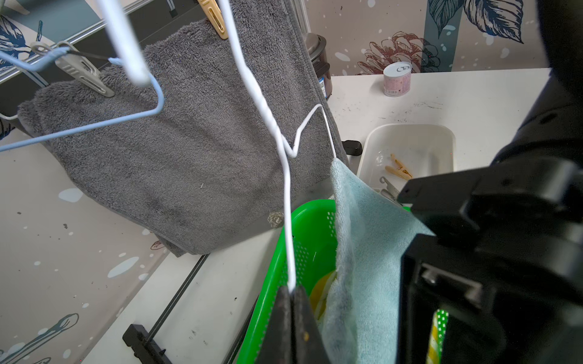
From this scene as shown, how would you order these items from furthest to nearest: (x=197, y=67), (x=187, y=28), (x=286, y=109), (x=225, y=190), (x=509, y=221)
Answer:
1. (x=225, y=190)
2. (x=286, y=109)
3. (x=197, y=67)
4. (x=187, y=28)
5. (x=509, y=221)

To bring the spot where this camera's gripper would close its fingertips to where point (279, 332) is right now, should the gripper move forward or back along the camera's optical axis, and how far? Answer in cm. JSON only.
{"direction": "back", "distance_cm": 2.8}

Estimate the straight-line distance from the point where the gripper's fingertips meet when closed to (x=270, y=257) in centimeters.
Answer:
37.4

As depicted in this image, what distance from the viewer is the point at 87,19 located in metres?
0.39

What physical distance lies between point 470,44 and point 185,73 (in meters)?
0.77

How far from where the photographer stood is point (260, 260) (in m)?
0.45

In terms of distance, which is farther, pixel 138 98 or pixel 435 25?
pixel 435 25

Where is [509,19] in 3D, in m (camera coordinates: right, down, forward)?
(0.548, -0.373, 0.511)

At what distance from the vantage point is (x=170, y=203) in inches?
14.05

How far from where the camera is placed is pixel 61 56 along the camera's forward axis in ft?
0.67

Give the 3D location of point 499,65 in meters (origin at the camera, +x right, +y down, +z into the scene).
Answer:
(0.600, -0.303, 0.587)

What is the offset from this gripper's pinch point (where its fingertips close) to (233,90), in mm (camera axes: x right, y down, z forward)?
(-81, -168, 197)

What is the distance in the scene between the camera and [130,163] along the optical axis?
302 mm

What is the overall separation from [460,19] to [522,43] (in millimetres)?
163

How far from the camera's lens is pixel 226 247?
1.654ft

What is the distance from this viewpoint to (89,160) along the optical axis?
27.6cm

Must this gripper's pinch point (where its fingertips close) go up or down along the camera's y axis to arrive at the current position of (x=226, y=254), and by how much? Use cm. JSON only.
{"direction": "down", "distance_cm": 12.1}

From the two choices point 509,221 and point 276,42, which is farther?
point 276,42

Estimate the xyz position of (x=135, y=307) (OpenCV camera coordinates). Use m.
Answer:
(-0.370, 0.290, 0.489)

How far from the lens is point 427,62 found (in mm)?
677

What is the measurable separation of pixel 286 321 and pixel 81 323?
0.69m

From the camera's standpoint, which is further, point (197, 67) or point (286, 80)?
point (286, 80)

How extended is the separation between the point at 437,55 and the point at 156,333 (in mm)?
1029

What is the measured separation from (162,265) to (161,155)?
36.6cm

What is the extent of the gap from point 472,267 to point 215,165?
13.59 inches

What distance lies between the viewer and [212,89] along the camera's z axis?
0.937 ft

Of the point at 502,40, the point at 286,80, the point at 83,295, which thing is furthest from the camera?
the point at 502,40
